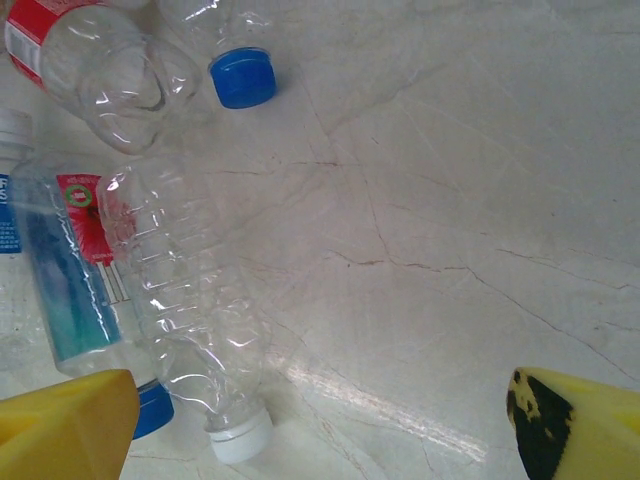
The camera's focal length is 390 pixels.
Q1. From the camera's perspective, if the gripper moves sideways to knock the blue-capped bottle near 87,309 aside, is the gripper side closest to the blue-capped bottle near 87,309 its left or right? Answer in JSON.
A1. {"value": "left"}

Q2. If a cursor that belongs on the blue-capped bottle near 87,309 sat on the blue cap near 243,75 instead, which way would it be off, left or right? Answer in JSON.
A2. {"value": "right"}

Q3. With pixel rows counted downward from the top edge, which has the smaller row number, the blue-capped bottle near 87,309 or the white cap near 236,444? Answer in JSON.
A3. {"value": "the blue-capped bottle"}

